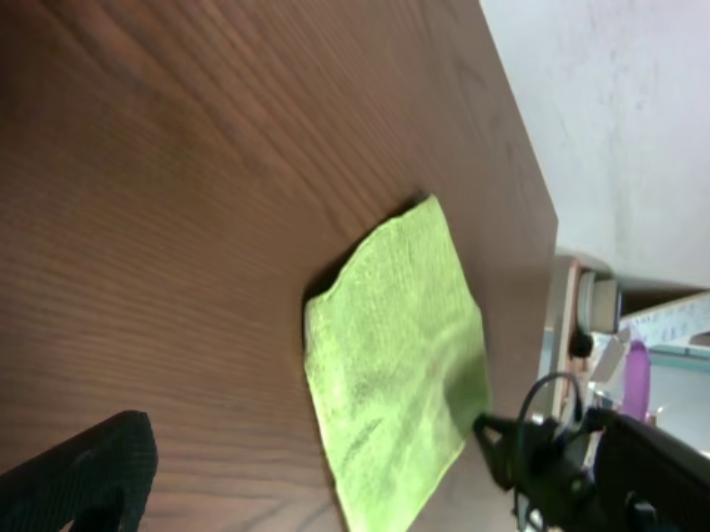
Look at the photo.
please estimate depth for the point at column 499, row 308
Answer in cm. Approximately 71.3cm
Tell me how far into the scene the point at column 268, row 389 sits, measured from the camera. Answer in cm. Approximately 29.1cm
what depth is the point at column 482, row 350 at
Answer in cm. Approximately 62.6cm
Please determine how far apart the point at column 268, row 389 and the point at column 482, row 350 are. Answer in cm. Approximately 40.2cm
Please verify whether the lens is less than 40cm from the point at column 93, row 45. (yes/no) Yes
